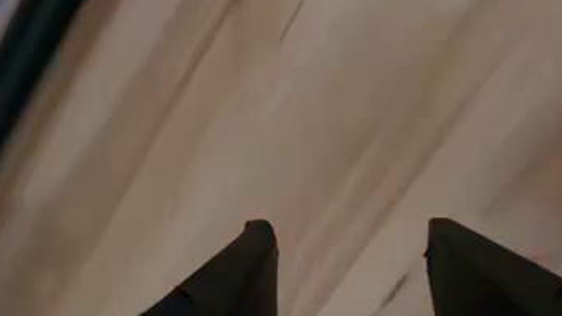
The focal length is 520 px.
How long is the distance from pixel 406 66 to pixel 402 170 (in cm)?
4.6

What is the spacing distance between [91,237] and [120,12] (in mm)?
116

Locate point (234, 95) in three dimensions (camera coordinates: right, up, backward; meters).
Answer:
(-0.022, 0.030, -0.250)

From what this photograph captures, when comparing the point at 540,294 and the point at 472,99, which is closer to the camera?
the point at 540,294

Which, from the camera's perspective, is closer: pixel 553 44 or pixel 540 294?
pixel 540 294

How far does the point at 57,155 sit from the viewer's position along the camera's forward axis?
274 mm

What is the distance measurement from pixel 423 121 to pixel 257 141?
77 mm

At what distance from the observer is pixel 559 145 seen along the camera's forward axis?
0.722ft

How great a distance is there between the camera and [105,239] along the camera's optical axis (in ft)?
0.89

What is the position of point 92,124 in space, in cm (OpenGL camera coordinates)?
(-9.5, 1.7, -26.7)

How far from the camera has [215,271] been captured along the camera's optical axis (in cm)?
8.1

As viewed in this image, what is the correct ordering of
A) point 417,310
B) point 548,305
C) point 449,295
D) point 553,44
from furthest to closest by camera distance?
1. point 417,310
2. point 553,44
3. point 449,295
4. point 548,305

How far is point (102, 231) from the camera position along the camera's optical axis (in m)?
0.27

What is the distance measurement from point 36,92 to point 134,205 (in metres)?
0.08

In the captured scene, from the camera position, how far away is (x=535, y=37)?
0.715 feet

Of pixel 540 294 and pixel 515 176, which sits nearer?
pixel 540 294

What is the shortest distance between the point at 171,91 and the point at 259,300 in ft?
0.62

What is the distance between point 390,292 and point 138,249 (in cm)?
12.7

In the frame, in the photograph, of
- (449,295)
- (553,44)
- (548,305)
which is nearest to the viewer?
(548,305)

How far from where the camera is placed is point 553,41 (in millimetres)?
217

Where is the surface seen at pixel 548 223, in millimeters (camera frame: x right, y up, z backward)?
(117, -29, -224)

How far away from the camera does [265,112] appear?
247 mm

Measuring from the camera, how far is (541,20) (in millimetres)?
217
